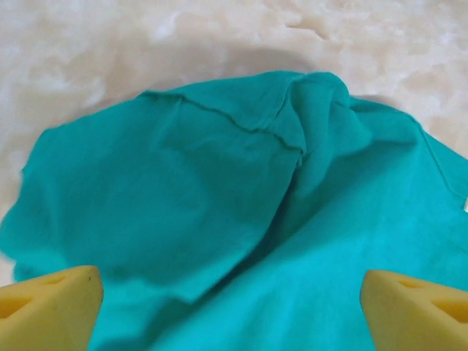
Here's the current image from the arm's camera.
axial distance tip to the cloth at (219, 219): 6 cm
